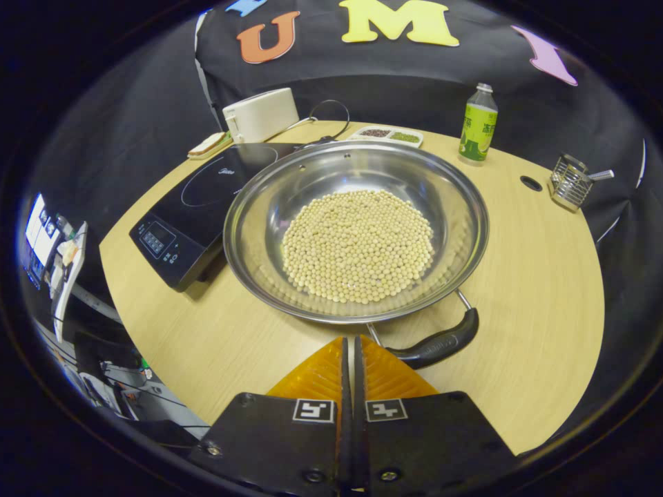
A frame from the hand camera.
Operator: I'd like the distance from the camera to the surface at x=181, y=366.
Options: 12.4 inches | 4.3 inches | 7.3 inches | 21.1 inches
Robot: 7.3 inches
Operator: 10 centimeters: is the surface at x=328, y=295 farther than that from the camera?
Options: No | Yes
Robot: Yes
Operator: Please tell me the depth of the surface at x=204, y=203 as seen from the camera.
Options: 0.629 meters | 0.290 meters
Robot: 0.290 meters
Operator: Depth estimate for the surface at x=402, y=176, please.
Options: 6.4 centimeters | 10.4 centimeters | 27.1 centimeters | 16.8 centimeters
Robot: 27.1 centimeters
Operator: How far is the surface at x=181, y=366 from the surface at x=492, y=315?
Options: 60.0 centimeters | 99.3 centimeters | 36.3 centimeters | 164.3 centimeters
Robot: 36.3 centimeters
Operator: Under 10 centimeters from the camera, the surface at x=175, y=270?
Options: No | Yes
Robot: No
